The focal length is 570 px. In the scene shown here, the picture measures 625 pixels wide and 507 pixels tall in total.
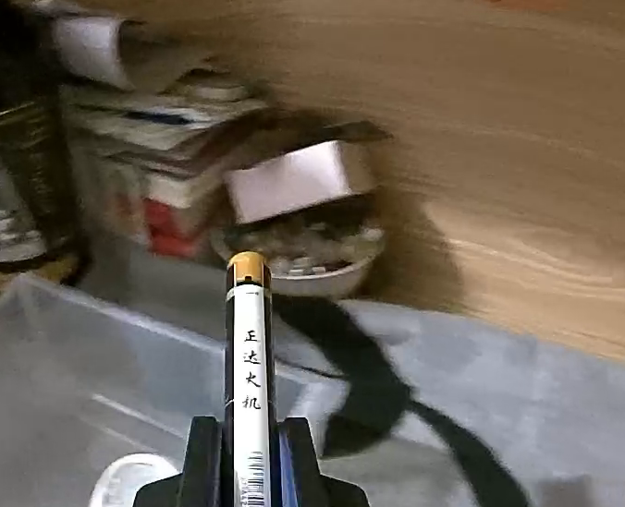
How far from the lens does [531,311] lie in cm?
39.7

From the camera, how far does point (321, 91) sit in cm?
38.6

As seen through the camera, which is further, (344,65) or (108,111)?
(344,65)

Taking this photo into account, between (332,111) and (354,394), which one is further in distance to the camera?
(332,111)

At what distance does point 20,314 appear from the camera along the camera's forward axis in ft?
0.85

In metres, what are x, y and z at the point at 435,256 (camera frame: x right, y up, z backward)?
(0.090, -0.001, -0.410)

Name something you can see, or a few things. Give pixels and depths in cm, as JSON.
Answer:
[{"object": "bin", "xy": [72, 351], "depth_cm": 26.9}, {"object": "white stick lighter", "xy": [248, 388], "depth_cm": 11.6}]

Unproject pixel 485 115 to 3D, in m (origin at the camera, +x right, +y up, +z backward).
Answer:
(0.112, 0.089, -0.349)

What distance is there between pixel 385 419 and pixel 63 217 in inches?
8.50

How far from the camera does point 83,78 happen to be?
320 millimetres

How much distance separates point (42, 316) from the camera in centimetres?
26.3

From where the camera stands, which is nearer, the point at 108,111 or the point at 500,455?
the point at 500,455

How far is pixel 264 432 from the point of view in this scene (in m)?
0.11

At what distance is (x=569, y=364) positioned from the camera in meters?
0.33

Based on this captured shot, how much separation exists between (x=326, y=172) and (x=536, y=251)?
0.16 meters

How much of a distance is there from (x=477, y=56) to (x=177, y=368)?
25.5 centimetres

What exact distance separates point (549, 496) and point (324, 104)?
0.935 ft

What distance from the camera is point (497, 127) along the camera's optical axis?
0.35m
